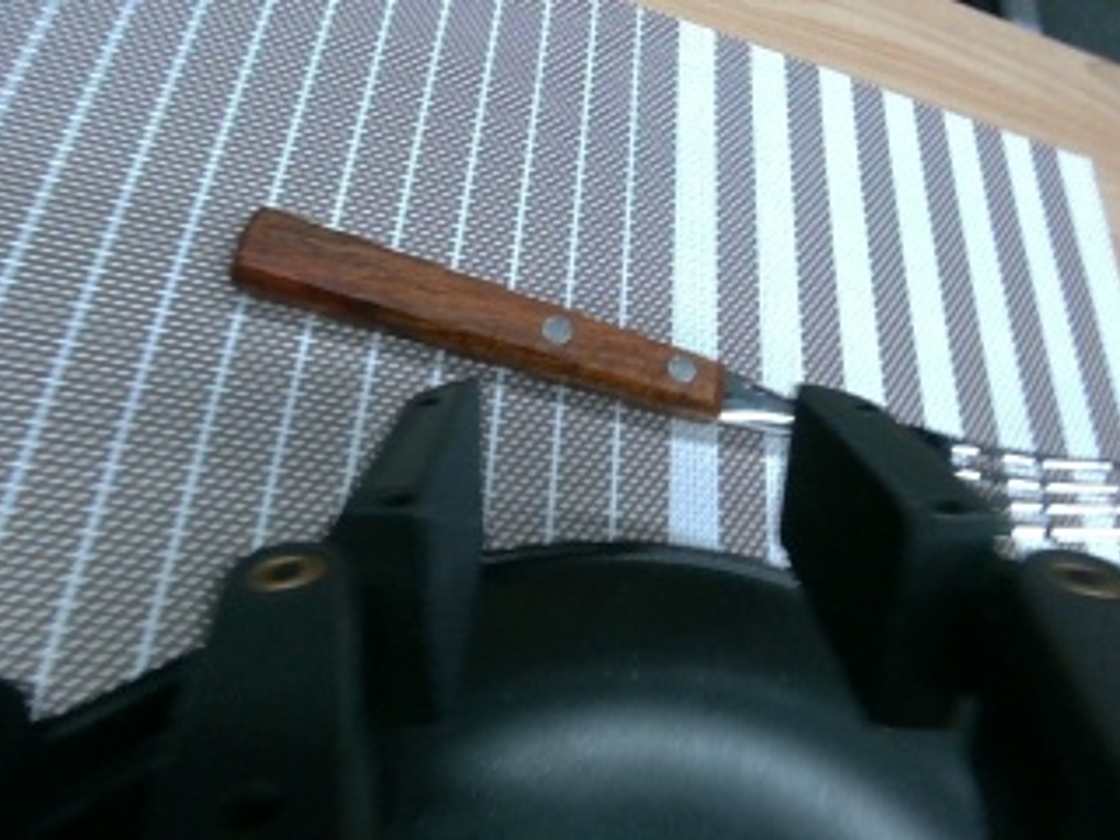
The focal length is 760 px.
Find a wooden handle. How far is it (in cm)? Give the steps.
Pixel: (313, 267)
Endpoints: (239, 242), (718, 402)
Apparent size = sqrt((718 - 239)^2 + (402 - 242)^2) = 505 px
Actual size: about 9.8 cm
Depth = focal length * actual size / apparent size = 760 * 9.8 / 505 = 14.7 cm
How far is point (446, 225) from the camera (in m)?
0.166
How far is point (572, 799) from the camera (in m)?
0.099
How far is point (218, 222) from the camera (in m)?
0.151
